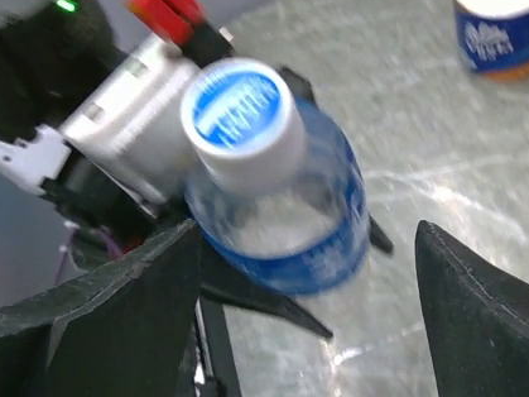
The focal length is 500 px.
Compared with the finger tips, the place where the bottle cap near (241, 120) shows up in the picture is higher.
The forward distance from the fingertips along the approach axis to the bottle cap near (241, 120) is 0.01 m.
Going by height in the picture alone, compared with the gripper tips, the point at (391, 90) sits higher.
